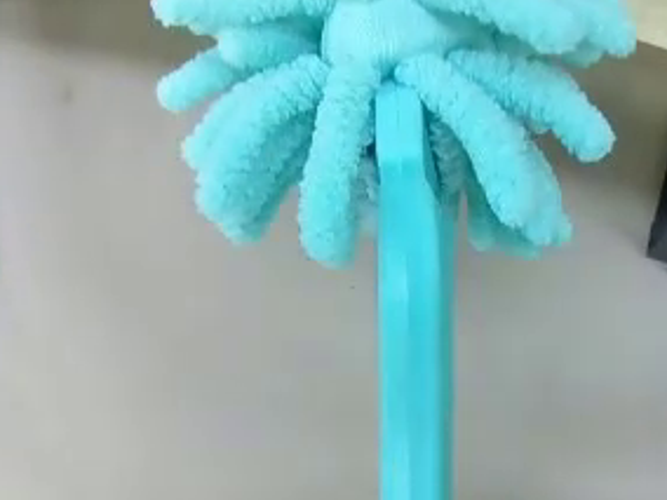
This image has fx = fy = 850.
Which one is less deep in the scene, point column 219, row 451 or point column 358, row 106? Point column 358, row 106 is closest.
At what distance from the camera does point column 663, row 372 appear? Somewhere near 30.3 centimetres.
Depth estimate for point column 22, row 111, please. About 37.8 centimetres from the camera.
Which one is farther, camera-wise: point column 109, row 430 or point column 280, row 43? I think point column 109, row 430.
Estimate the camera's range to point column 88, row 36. 37.9 centimetres from the camera.
